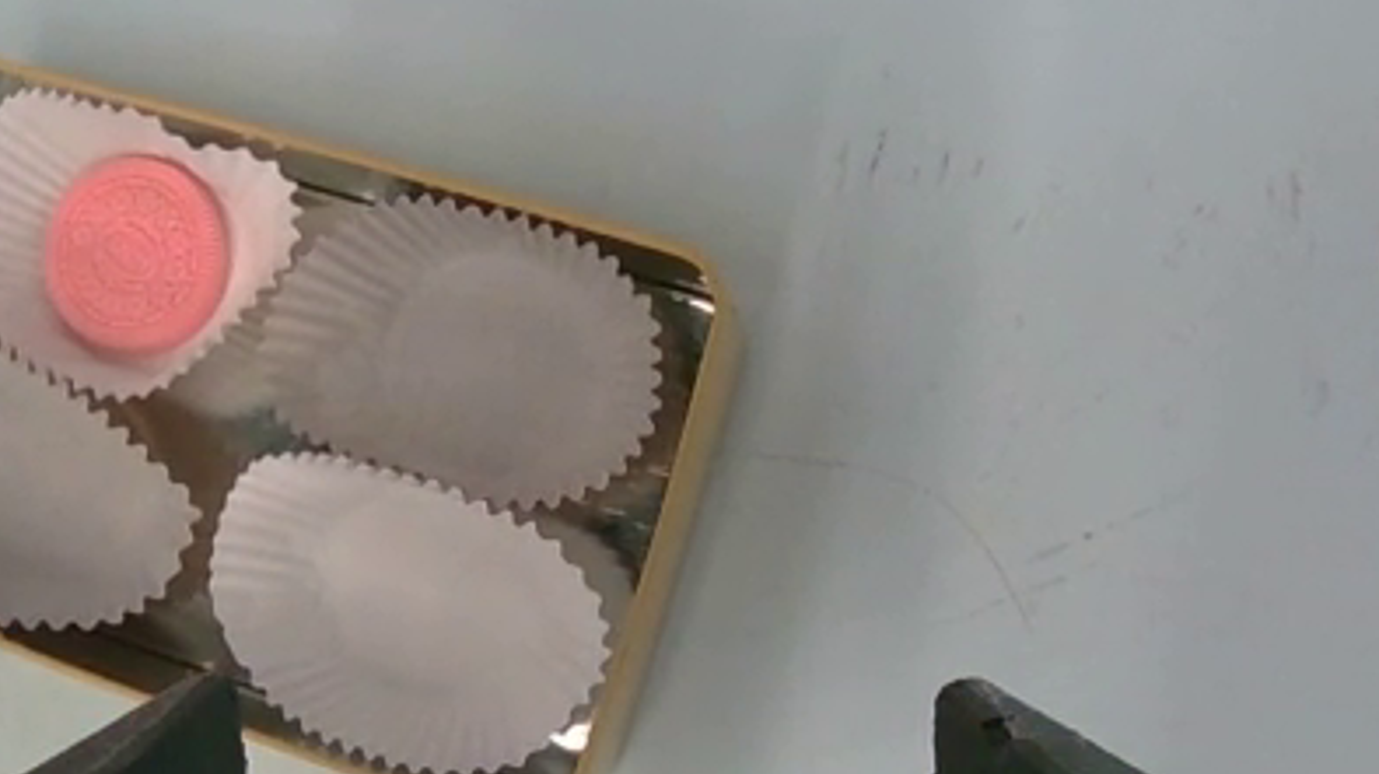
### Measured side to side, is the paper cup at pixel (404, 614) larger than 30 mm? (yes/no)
Yes.

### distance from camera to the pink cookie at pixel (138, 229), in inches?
11.8 in.

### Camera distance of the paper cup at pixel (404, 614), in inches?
11.3 in.

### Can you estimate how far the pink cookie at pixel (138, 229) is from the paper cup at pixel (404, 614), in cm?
10.4 cm.

